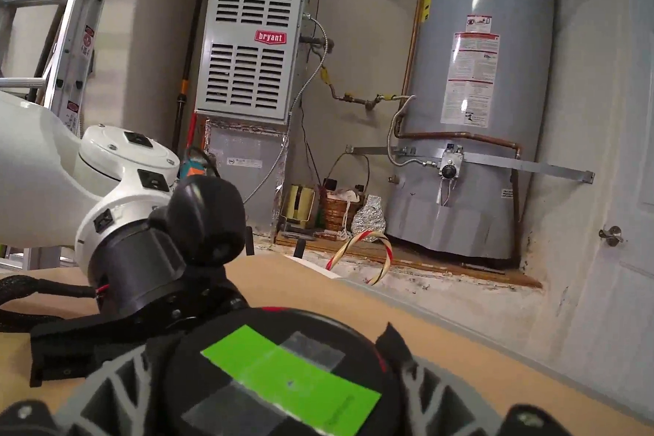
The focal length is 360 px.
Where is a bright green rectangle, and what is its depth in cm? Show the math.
Location: (290, 388)
Edges: (214, 344), (364, 421)
Size in the image = √((364 − 214)² + (421 − 344)²) = 169 px
True size ≈ 4.7 cm
Distance from the camera = focal length × true size / size in the image = 360 × 4.7 / 169 = 10.0 cm
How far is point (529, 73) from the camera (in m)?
1.323
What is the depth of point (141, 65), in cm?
140.7
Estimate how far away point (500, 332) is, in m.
1.409
